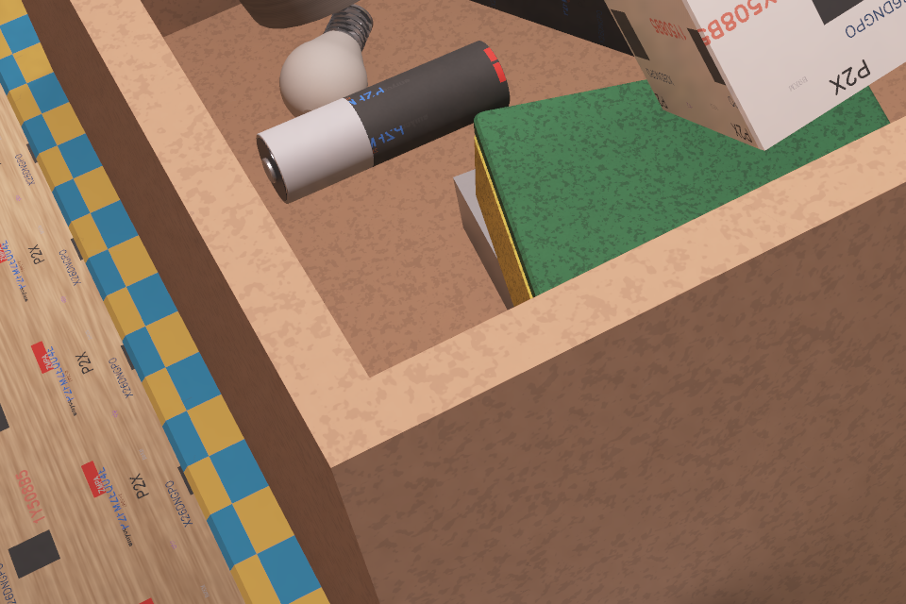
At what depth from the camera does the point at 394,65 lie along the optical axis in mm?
641

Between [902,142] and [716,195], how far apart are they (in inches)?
5.71

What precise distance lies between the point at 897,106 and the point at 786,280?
12.95 inches

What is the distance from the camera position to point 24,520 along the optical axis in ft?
5.017

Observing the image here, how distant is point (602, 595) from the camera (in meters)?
0.332

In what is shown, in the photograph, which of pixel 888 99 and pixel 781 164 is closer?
pixel 781 164

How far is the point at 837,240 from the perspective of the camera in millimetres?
283

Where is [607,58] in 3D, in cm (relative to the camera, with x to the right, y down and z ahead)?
(6.0, -9.5, 62.6)

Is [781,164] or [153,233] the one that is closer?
[781,164]

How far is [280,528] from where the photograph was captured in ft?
1.690

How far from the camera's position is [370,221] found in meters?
0.590

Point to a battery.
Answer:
(381, 121)

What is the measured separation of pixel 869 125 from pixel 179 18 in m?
0.327

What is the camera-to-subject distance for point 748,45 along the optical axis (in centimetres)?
37.5

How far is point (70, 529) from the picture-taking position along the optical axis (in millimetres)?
1515

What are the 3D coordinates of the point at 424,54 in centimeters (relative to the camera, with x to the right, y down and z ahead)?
(-1.1, -9.9, 64.3)

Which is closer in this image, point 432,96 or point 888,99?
point 432,96

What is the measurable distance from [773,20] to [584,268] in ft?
0.268
